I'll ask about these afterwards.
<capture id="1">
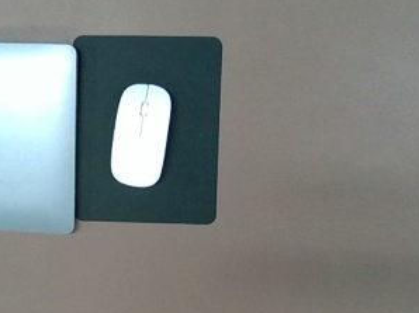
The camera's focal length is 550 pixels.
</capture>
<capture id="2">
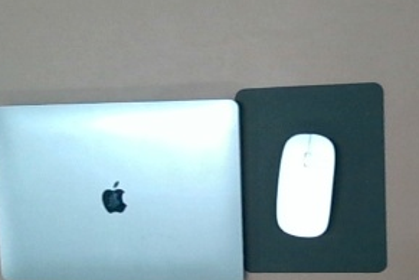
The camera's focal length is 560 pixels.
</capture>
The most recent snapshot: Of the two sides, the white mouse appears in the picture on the right.
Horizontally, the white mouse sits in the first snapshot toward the left.
